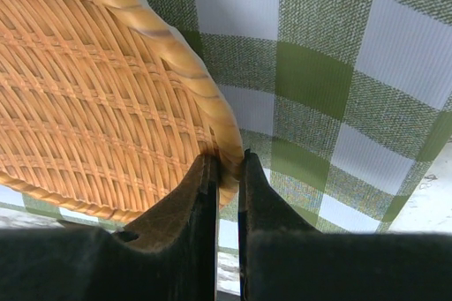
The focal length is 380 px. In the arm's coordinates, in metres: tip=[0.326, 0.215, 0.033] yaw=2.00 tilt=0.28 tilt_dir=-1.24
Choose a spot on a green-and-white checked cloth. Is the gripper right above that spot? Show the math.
Green-and-white checked cloth: at (350, 3)
Spot straight below the gripper: (239, 131)
Error right in the picture: about 0.032 m
Error up in the picture: about 0.070 m
Picture right, in the arm's axes = (cos(yaw), sin(yaw)) = (cos(2.00), sin(2.00)) = (-0.416, 0.909)
Picture up, in the arm's axes = (-sin(yaw), cos(yaw)) = (-0.909, -0.416)
Move = error right * picture right + error up * picture up = 0.032 * (-0.416, 0.909) + 0.070 * (-0.909, -0.416) = (-0.077, 0.000) m
New position = tip + move = (0.326, 0.215) + (-0.077, 0.000) = (0.249, 0.215) m
Distance to move = sqrt((-0.077)^2 + 0.000^2) = 0.077 m
Lined up (within 0.02 m)? 0.077 >= 0.02, so no
